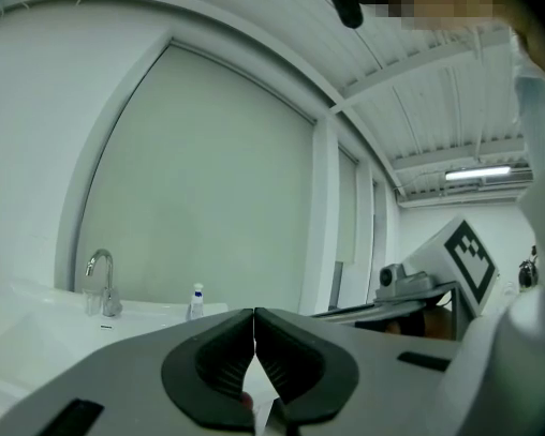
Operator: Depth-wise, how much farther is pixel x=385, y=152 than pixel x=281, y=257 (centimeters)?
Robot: approximately 124 cm
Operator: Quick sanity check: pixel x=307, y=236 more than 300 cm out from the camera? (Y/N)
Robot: N
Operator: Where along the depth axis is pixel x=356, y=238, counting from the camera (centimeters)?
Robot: approximately 207 cm
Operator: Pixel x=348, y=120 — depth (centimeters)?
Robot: approximately 190 cm
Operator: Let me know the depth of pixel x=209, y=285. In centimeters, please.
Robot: approximately 81 cm
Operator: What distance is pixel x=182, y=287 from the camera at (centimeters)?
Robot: approximately 71 cm
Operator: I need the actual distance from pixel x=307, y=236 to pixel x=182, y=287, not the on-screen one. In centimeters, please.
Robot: approximately 104 cm
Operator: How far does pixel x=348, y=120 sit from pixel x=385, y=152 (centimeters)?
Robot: approximately 105 cm
